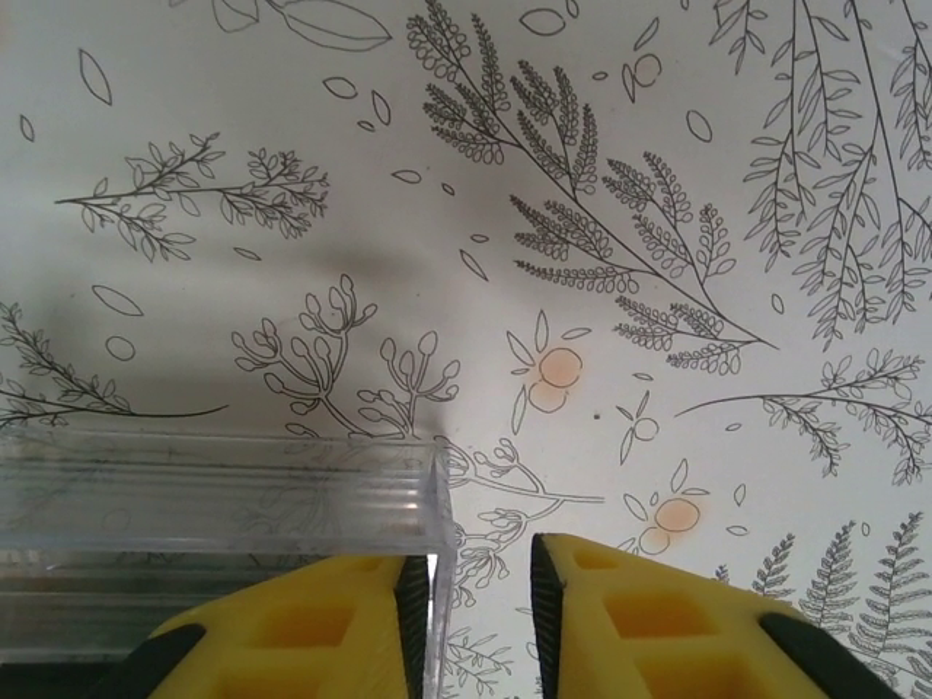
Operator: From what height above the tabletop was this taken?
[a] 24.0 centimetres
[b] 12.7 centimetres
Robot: [b] 12.7 centimetres
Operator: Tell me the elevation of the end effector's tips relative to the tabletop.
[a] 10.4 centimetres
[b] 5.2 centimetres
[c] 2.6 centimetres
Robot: [b] 5.2 centimetres
